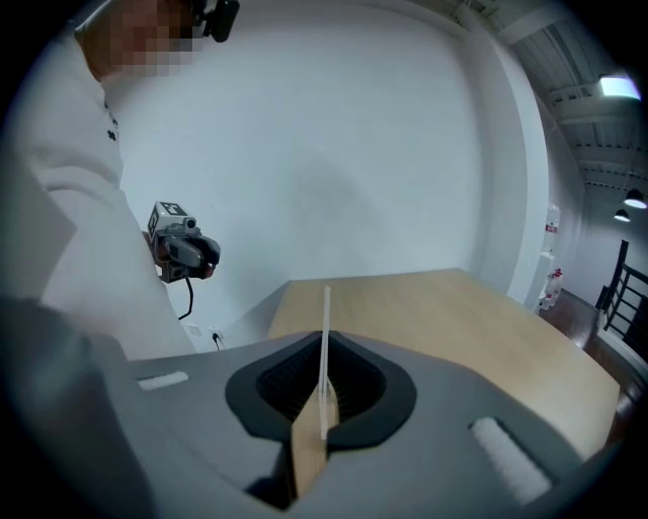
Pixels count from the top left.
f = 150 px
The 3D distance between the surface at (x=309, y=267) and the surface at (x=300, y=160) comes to 47.3 centimeters.
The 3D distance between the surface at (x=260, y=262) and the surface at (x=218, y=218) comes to 29.4 centimeters.
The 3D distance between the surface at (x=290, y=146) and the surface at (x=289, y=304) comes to 64.6 centimeters.
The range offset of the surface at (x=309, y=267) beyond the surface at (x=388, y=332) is 32.1 centimeters.
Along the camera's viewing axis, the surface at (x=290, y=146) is 55.4 centimeters out.
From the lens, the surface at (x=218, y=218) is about 62.7 centimeters away.
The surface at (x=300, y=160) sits 57.5 centimeters from the camera.
